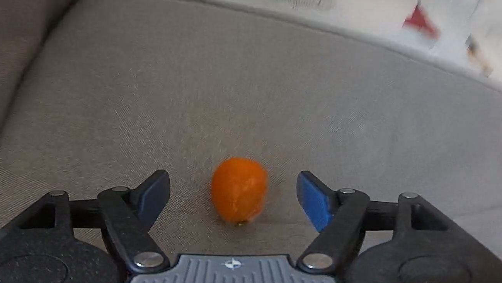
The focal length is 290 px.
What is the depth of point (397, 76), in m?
0.281
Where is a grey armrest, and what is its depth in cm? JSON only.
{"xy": [0, 3], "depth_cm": 11.3}
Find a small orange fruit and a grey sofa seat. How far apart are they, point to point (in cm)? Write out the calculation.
Small orange fruit: pixel (239, 195), depth: about 15.7 cm
Grey sofa seat: pixel (243, 88), depth: about 23.0 cm
Offset in the image plane: about 6.4 cm
Depth offset = 23.0 - 15.7 = 7.3 cm
Distance = sqrt(offset in the image plane^2 + depth offset^2) = sqrt(6.4^2 + 7.3^2) = 9.7 cm
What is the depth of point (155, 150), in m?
0.187
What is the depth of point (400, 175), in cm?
21.8
